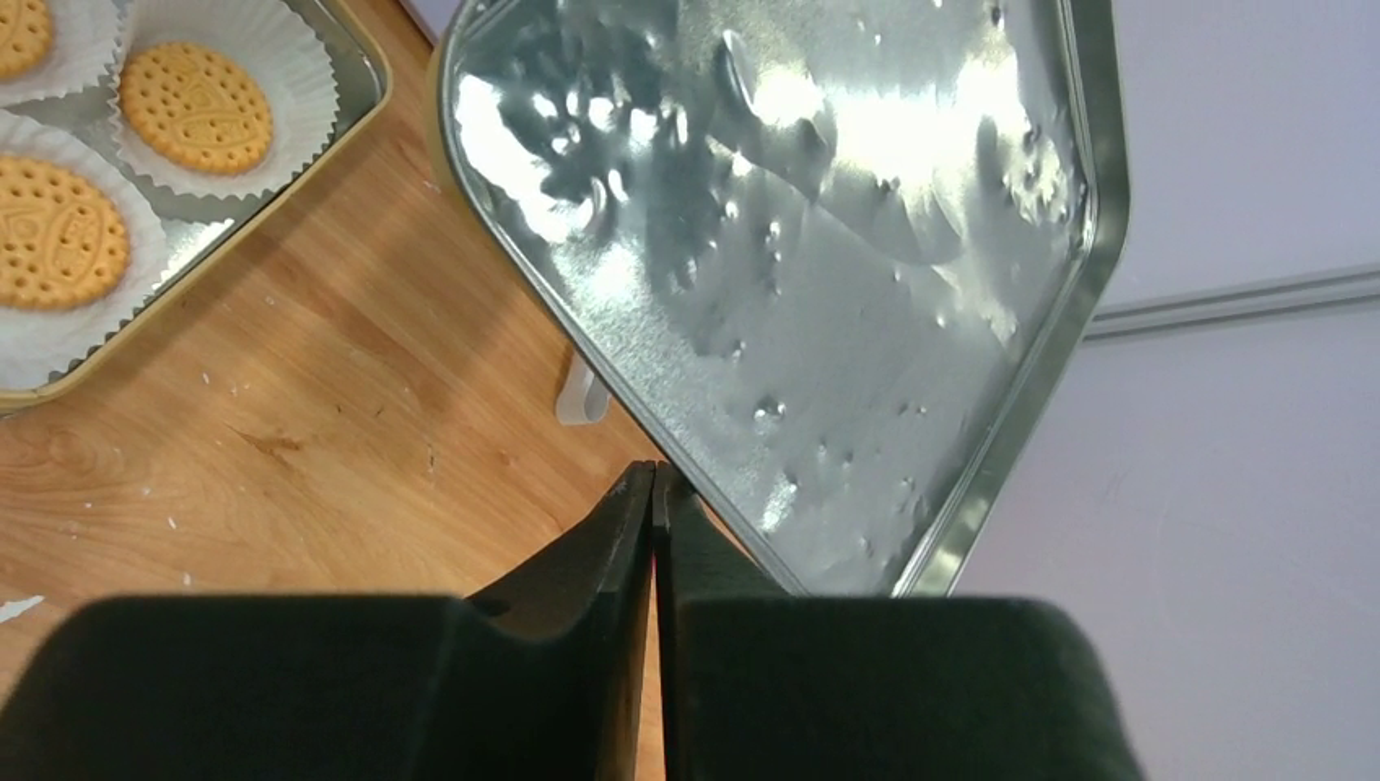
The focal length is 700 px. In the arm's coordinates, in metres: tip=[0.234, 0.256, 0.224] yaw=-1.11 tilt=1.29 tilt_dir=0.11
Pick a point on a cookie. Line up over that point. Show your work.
Cookie: at (194, 104)
Spot straight below the gripper: (275, 520)
Offset right in the picture ≈ -0.058 m
Offset up in the picture ≈ 0.148 m
Picture right, in the arm's axes = (cos(yaw), sin(yaw)) = (cos(-1.11), sin(-1.11)) = (0.445, -0.896)
Picture up, in the arm's axes = (-sin(yaw), cos(yaw)) = (0.896, 0.445)
Move = offset right · picture right + offset up · picture up = -0.058 · (0.445, -0.896) + 0.148 · (0.896, 0.445) = (0.107, 0.118) m
Target = tip + move = (0.234, 0.256) + (0.107, 0.118) = (0.341, 0.374) m
Length of the move = √(0.107² + 0.118²) = 0.159 m
Lined up already (within 0.02 m)? 0.159 ≥ 0.02, so no
